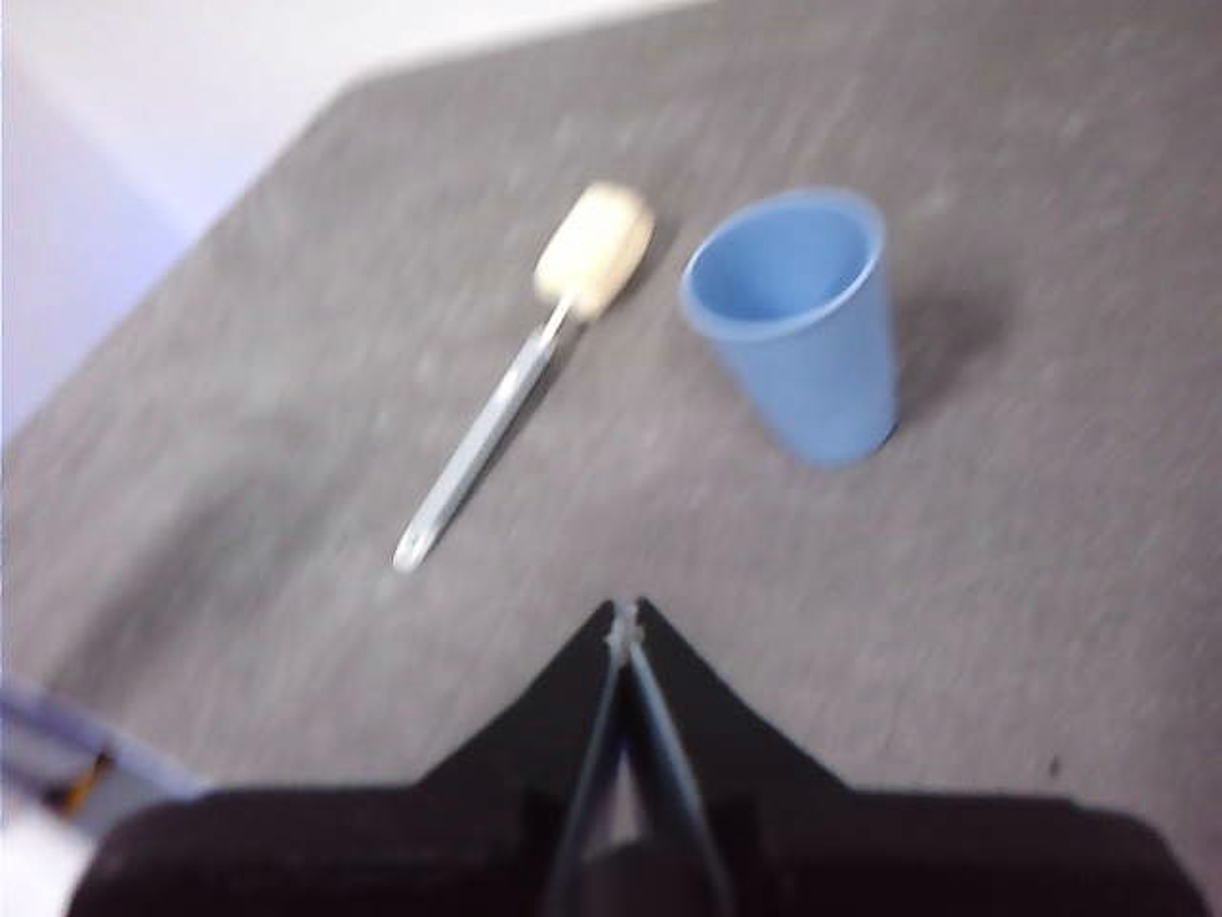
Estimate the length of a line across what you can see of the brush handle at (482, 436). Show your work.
True size ~ 17.5 cm
Edges: (401, 567), (551, 328)
Size in the image = sqrt((551 - 401)**2 + (567 - 328)**2) = 282 px
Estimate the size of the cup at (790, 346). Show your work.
True size ~ 11.9 cm
Edges: (777, 197), (800, 458)
Size in the image = sqrt((800 - 777)**2 + (458 - 197)**2) = 262 px
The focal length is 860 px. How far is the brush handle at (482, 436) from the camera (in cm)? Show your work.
Distance = focal length * true size / size in the image = 860 * 17.5 / 282 = 53.4 cm
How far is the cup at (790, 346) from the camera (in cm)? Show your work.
Distance = focal length * true size / size in the image = 860 * 11.9 / 262 = 39.1 cm
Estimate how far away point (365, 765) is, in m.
0.414
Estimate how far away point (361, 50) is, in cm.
101.0
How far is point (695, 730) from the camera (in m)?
0.082
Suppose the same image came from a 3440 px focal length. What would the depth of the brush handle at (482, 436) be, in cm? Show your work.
Distance = focal length * true size / size in the image = 3440 * 17.5 / 282 = 213.5 cm
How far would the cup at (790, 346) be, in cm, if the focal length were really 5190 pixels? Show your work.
Distance = focal length * true size / size in the image = 5190 * 11.9 / 262 = 235.7 cm
